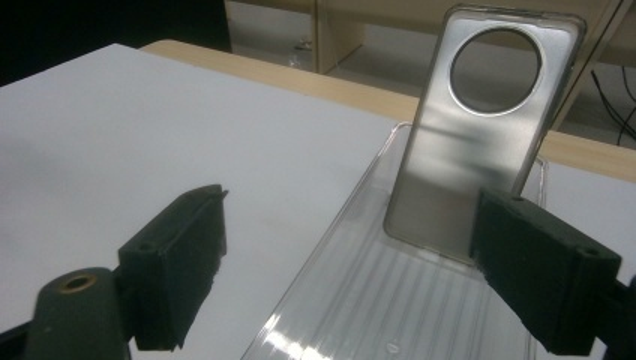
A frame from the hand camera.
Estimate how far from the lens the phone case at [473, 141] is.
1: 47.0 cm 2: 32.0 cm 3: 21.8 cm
3

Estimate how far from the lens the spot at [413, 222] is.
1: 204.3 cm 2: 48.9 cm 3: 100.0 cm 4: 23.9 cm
4

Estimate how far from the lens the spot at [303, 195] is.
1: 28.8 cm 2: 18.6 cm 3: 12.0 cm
1

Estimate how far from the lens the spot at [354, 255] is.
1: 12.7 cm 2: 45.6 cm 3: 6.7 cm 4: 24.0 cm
4

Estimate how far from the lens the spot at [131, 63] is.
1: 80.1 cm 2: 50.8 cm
2

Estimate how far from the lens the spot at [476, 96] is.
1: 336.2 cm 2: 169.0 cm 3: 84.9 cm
2

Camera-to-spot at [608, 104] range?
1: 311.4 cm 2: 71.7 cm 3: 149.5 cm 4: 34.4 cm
3

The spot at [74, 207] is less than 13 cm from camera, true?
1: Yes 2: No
2

